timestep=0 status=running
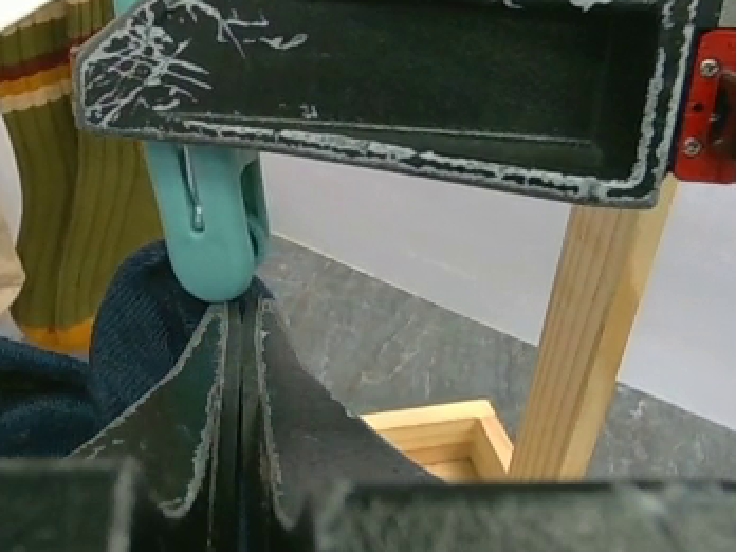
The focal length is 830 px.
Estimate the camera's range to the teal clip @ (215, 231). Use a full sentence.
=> The distance between the lens and the teal clip @ (215, 231) is 139 millimeters.
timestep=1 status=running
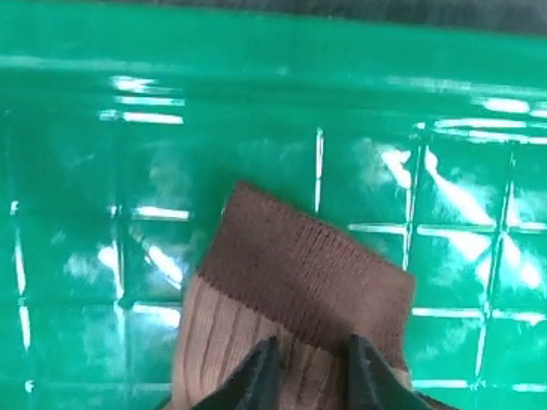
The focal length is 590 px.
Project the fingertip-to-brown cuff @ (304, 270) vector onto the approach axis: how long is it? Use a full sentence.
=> Along where the gripper points, the separation between its tips and the brown cuff @ (304, 270) is 20 millimeters.
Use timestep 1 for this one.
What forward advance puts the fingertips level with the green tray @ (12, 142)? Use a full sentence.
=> The approach depth from the fingertips to the green tray @ (12, 142) is about 45 millimeters.
